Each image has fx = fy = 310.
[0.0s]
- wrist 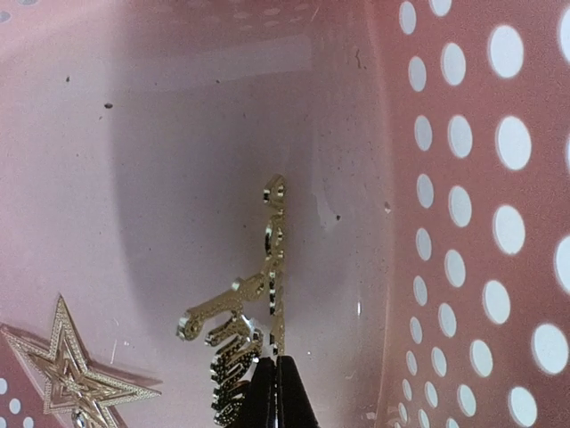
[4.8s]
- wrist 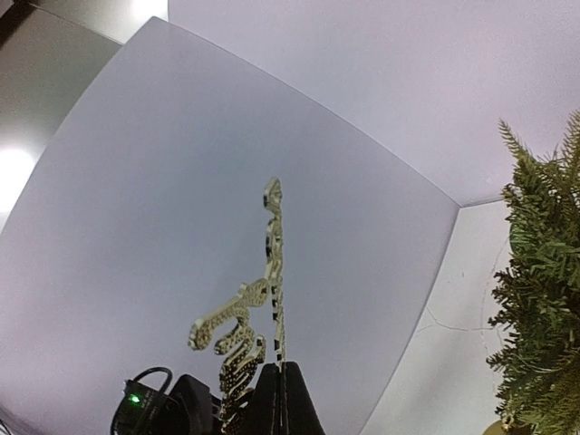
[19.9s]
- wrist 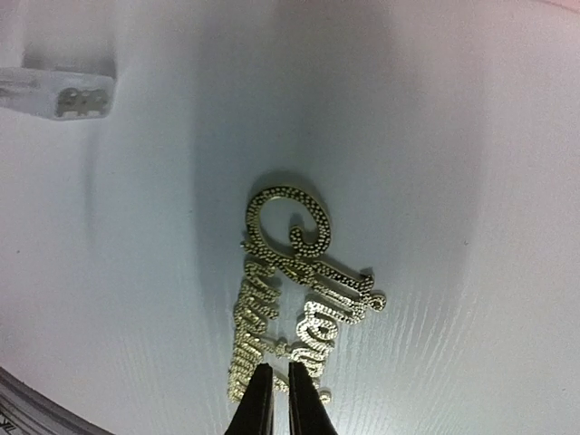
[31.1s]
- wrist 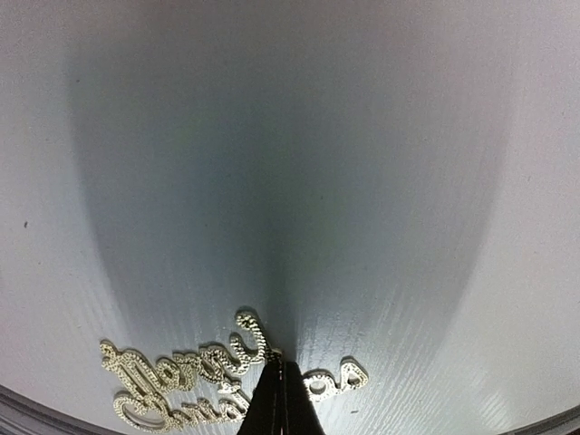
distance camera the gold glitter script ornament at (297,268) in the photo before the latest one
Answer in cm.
11.7 cm
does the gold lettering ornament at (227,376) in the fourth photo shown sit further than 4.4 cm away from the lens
yes
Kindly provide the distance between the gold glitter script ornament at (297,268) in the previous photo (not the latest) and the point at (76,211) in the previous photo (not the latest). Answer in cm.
11.2 cm
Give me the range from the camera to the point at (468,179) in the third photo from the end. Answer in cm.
66.9 cm
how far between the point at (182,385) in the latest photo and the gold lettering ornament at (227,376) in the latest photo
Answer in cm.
2.1 cm
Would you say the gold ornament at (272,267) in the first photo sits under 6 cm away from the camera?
no
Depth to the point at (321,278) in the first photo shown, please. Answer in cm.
10.2 cm
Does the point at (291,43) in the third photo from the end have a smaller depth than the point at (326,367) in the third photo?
no
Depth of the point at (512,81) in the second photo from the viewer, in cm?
37.1 cm
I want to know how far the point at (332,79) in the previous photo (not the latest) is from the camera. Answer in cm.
9.8 cm
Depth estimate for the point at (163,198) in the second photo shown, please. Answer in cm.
58.8 cm
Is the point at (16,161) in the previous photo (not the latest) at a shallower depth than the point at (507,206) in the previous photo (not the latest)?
no
